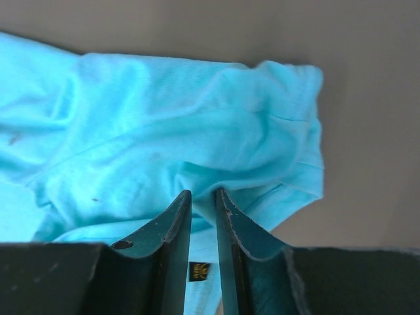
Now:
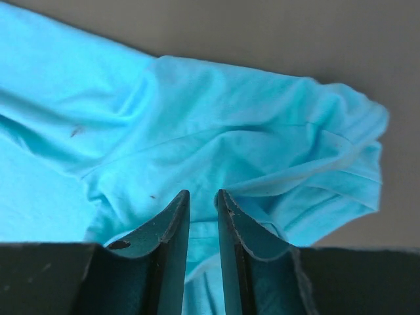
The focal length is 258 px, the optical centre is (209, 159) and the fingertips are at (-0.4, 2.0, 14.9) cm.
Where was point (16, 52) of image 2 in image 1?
out of view
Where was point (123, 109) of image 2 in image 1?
[54, 112]
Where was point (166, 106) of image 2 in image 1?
[94, 106]
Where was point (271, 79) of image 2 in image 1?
[198, 67]
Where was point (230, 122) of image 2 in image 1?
[161, 116]
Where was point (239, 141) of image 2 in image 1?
[177, 135]
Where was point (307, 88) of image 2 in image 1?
[238, 72]
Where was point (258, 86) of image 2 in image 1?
[186, 75]
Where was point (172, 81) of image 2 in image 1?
[97, 78]
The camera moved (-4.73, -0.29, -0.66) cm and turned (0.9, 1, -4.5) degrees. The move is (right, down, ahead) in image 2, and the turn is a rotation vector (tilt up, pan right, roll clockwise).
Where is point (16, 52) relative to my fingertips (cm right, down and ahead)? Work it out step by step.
Match in image 1: out of view, so can't triangulate
Depth ≈ 20.2 cm
Right of the camera ≈ -15.4 cm
Down from the camera ≈ -8.5 cm
Offset = (right, down, depth) - fingertips = (-15.4, -8.5, 20.2) - (-0.4, 2.0, 14.9) = (-15.0, -10.5, 5.3) cm
Between the fingers? no
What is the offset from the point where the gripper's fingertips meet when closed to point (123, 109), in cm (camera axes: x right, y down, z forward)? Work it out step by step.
Match in image 1: (54, 112)
Lens distortion: small
Corrected for the turn = (54, 112) rotated by (-0.9, -1, 4.5) degrees = (52, 103)
Disparity in x = 52 - 123 = -71 px
Pixels from centre = 52 - 209 = -157 px
Depth = (focal length * move right - pixels from centre * move ahead) / disparity = (258 * (-4.73) - (-157) * (-0.66)) / (-71) = (-1220.34 - 103.62) / (-71) = -1323.96 / (-71) = 18.6 cm
Right of the camera = (x - centre x) * depth / focal length = (123 - 209) * 18.6 / 258 = -6.2 cm
Down from the camera = (y - centre y) * depth / focal length = (109 - 159) * 18.6 / 258 = -3.6 cm
Offset = (right, down, depth) - fingertips = (-6.2, -3.6, 18.6) - (-0.4, 2.0, 14.9) = (-5.8, -5.6, 3.7) cm
Between the fingers? no
